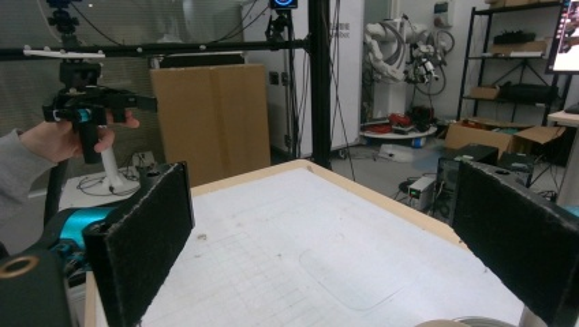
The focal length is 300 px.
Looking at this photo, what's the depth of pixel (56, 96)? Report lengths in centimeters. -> 40.7 centimeters
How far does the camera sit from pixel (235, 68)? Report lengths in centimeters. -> 198.4 centimeters
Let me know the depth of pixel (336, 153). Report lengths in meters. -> 2.767 meters
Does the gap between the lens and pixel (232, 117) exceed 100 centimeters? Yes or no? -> yes
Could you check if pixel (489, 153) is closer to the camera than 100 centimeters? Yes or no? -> no
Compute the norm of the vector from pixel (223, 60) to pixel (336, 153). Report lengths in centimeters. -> 128.1 centimeters
